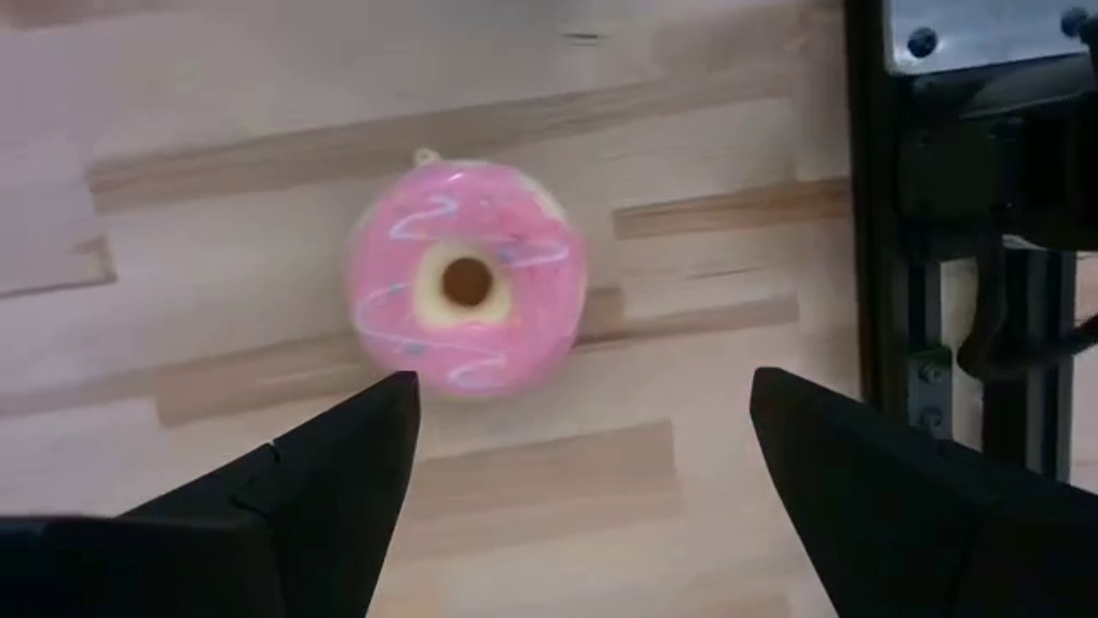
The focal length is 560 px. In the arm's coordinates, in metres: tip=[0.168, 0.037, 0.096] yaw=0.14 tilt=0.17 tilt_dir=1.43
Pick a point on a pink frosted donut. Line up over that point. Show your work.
Pink frosted donut: at (467, 301)
Where the gripper would land: (565, 308)
Gap right in the image ≈ -0.035 m
Gap up in the image ≈ 0.003 m
Image right, in the arm's axes = (cos(yaw), sin(yaw)) = (cos(0.14), sin(0.14)) = (0.990, 0.140)
Image up, in the arm's axes = (-sin(yaw), cos(yaw)) = (-0.140, 0.990)
Move = gap right × image right + gap up × image up = -0.035 × (0.990, 0.140) + 0.003 × (-0.140, 0.990) = (-0.035, -0.002) m
Goal = tip + move = (0.168, 0.037) + (-0.035, -0.002) = (0.133, 0.035) m
Distance to move = √((-0.035)² + (-0.002)²) = 0.035 m
Already lined up (within 0.02 m)? 0.035 ≥ 0.02, so no
